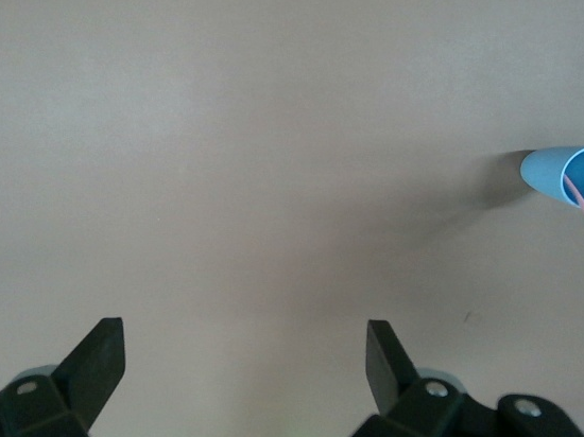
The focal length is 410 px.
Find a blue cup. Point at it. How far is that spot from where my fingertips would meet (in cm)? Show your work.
Where the fingertips would meet: pixel (245, 344), depth ≈ 16.4 cm
Blue cup: pixel (545, 168), depth ≈ 54.5 cm
Forward = object depth - fingertip depth = 54.5 - 16.4 = 38.1 cm
Right of the fingertips ≈ 37.7 cm
Down from the fingertips ≈ -9.0 cm
Distance = √(forward² + right² + down²) = √(38.1² + 37.7² + (-9.0)²) = 54.3 cm
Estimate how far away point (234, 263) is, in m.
0.621
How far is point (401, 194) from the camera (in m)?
0.608
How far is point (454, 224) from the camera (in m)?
0.615
